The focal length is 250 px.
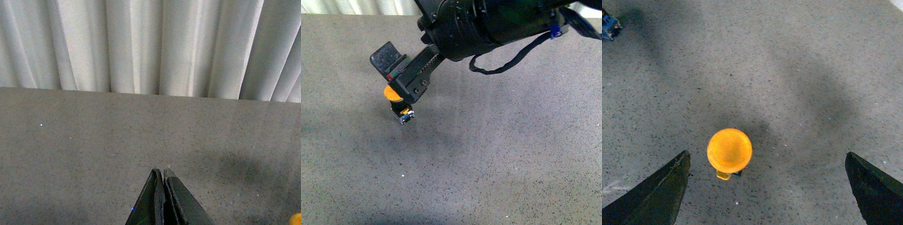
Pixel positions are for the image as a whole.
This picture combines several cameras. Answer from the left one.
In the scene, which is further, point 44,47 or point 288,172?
point 44,47

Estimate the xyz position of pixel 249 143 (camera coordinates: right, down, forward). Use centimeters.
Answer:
(19.6, 6.3, 50.3)

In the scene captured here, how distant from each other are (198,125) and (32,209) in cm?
36.3

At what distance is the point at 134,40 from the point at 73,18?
0.147 metres

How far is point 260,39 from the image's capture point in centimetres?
60.2

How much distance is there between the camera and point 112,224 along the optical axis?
328 millimetres

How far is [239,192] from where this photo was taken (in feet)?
1.275

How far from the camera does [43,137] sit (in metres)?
0.496

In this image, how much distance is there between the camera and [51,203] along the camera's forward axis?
1.155 feet

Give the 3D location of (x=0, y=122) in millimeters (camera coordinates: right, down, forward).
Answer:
(-332, 23, 536)

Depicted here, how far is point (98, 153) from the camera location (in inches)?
17.99

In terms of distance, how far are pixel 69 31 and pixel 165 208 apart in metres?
0.567

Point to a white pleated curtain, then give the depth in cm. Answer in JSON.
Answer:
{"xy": [139, 27], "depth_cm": 59.2}

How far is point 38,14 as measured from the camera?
0.580 m

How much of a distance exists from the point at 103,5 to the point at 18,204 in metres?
0.451

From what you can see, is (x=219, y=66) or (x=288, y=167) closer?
(x=288, y=167)

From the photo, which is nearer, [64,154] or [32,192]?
[32,192]

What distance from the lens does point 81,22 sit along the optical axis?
0.583 meters
